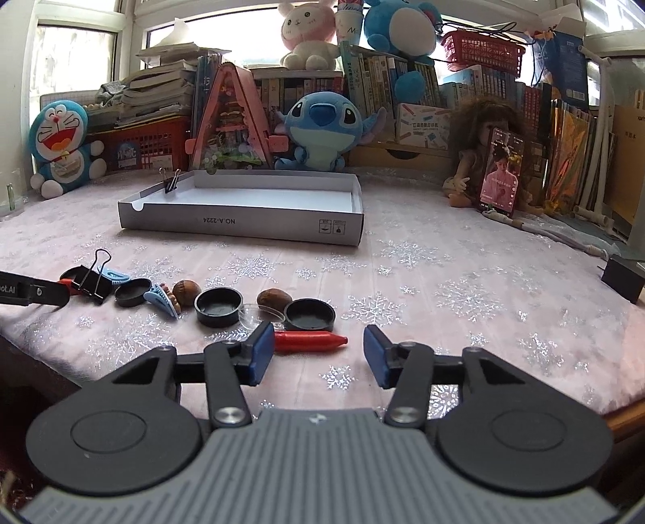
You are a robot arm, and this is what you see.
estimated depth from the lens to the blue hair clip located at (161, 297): 0.187m
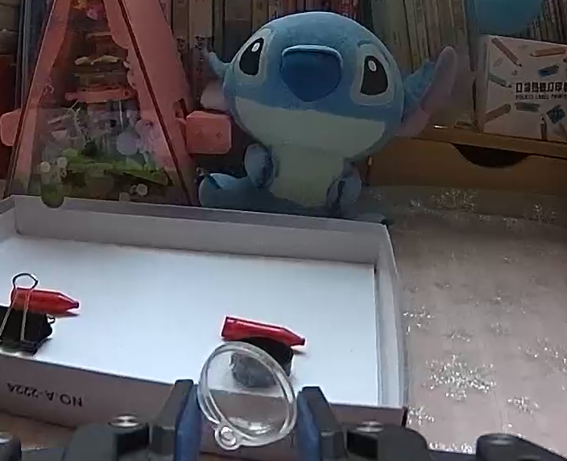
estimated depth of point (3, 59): 0.573m
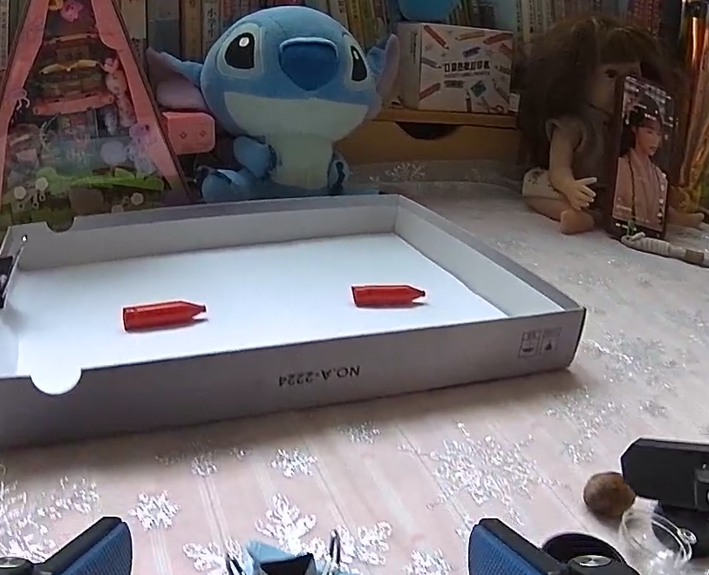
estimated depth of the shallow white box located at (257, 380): 0.267m
